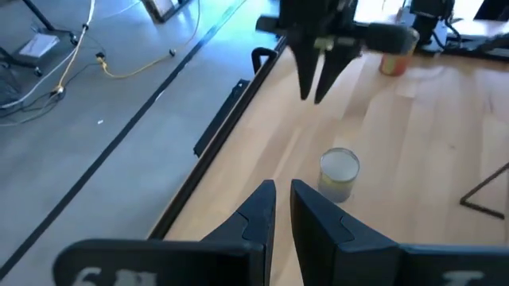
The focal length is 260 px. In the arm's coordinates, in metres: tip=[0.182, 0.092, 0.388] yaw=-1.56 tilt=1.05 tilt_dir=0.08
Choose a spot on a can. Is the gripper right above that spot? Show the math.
Can: at (339, 164)
Going straight down, the gripper lands: below the image
Gap right in the image: about 0.098 m
Gap up in the image: about 0.201 m
Image right, in the arm's axes = (cos(yaw), sin(yaw)) = (cos(-1.56), sin(-1.56)) = (0.011, -1.000)
Image up, in the arm's axes = (-sin(yaw), cos(yaw)) = (1.000, 0.011)
Move = gap right * image right + gap up * image up = 0.098 * (0.011, -1.000) + 0.201 * (1.000, 0.011) = (0.202, -0.096) m
New position = tip + move = (0.182, 0.092) + (0.202, -0.096) = (0.384, -0.004) m
Length of the move = sqrt(0.202^2 + (-0.096)^2) = 0.224 m
Lined up (within 0.02 m)? 0.224 >= 0.02, so no
